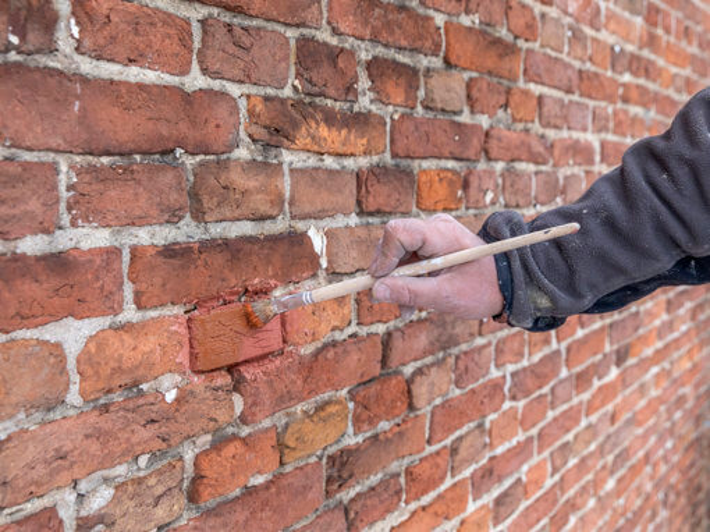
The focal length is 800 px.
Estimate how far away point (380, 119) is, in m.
0.808
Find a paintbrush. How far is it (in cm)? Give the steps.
Pixel: (408, 270)
Edges: (247, 315), (578, 226)
Size in the image = sqrt((578 - 247)^2 + (315 - 226)^2) = 343 px
Real size ≈ 29.2 cm
Depth = focal length * real size / size in the image = 800 * 29.2 / 343 = 68.1 cm
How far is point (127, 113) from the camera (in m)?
0.612
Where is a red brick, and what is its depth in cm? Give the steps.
Pixel: (216, 266)
Edges: (130, 279), (315, 254)
Size in the image = sqrt((315 - 130)^2 + (279 - 254)^2) = 187 px
Real size ≈ 15.7 cm
Depth = focal length * real size / size in the image = 800 * 15.7 / 187 = 67.2 cm
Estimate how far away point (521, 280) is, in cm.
72.0
